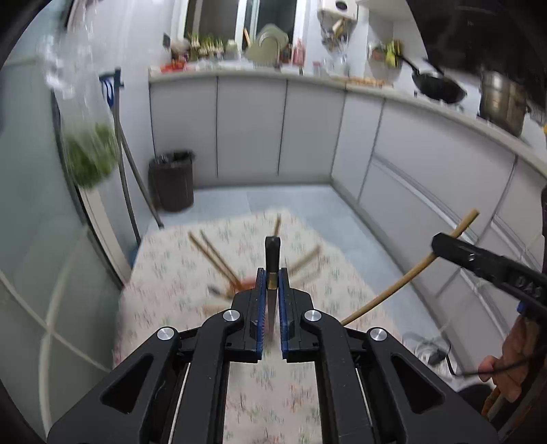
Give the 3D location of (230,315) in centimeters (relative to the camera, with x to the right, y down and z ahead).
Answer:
(-1.8, 3.9, 8.3)

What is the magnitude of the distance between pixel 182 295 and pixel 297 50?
1.892 meters

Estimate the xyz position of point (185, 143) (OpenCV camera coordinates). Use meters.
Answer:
(-0.532, -0.484, 1.130)

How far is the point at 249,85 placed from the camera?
1007 mm

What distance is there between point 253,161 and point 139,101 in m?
0.801

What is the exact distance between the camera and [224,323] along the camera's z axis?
0.078 meters

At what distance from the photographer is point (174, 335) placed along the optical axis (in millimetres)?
69

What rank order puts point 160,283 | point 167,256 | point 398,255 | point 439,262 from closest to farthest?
point 160,283, point 167,256, point 439,262, point 398,255

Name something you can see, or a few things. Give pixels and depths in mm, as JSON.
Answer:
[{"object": "knife", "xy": [272, 260], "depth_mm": 126}]

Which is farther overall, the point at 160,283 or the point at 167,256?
the point at 167,256

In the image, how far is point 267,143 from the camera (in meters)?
1.260

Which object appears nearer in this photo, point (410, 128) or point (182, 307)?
point (182, 307)

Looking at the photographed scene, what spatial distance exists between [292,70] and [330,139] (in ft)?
2.465

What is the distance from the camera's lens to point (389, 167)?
0.911 m

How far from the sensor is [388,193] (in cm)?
94.1

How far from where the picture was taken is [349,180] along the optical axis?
128.4 cm

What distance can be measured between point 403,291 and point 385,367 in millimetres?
969

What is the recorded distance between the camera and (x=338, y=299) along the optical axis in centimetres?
46.9
